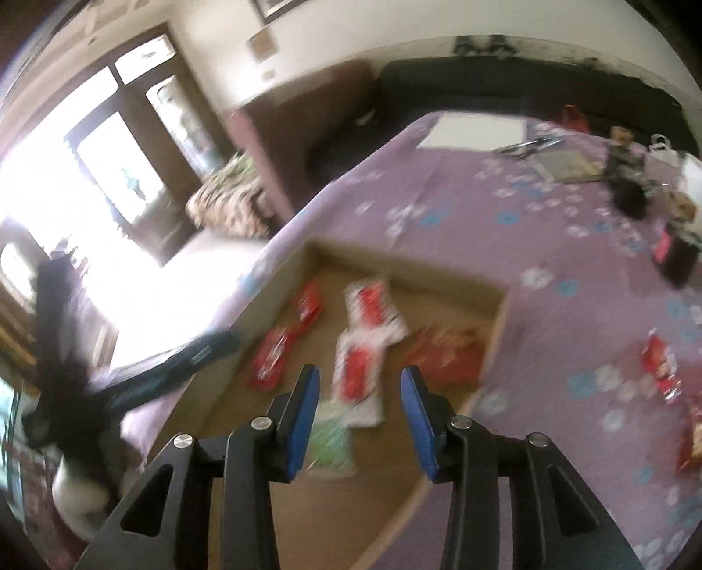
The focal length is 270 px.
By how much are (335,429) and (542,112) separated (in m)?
1.425

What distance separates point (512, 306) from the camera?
199 mm

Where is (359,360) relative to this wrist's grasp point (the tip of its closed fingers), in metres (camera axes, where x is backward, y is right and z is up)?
(-0.064, 0.000, -0.006)

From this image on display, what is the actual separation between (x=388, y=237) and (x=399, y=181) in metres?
0.121

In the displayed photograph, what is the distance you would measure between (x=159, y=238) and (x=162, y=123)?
1268mm

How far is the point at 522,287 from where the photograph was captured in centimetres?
20.5

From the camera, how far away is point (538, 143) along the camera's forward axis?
326 mm

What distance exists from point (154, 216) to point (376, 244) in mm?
3002

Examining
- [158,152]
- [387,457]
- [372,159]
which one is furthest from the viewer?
[158,152]

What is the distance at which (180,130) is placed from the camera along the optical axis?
2.014m

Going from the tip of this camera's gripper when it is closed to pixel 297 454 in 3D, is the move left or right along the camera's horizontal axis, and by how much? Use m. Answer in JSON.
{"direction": "left", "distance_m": 0.020}

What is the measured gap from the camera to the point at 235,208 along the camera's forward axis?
1.591 meters

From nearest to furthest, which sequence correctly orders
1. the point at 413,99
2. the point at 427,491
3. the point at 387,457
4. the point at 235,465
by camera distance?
the point at 235,465
the point at 427,491
the point at 387,457
the point at 413,99

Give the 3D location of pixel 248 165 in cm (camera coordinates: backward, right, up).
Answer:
(-183.1, -87.8, 109.0)

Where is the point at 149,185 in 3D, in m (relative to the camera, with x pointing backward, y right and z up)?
(-1.989, -2.168, 1.206)

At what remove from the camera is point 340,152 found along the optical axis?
3.738 feet

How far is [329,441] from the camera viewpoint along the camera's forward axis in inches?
6.35

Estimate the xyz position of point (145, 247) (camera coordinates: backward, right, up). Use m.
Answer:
(-2.183, -2.267, 0.574)

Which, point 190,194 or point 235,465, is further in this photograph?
point 190,194

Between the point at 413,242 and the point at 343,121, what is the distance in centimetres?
137.3

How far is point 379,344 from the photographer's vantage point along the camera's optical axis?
199mm

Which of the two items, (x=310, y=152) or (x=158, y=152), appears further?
(x=158, y=152)

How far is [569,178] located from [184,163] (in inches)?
126.07

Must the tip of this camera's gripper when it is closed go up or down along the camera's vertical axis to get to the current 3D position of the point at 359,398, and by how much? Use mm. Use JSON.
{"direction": "down", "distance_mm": 30}

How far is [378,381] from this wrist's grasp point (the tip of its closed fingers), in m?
0.071

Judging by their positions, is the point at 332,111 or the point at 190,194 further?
the point at 190,194

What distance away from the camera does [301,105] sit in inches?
41.10
